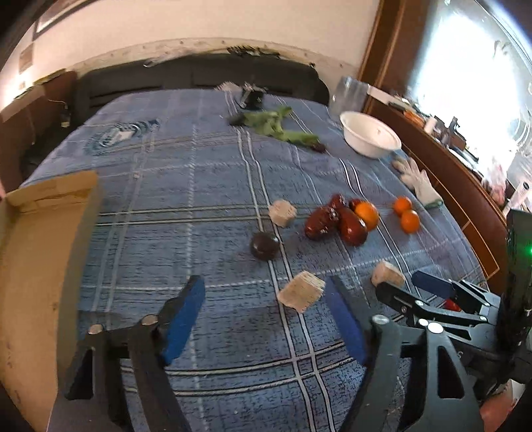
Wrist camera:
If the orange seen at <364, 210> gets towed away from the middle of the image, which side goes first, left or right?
right
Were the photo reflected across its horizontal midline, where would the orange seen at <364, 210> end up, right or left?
right
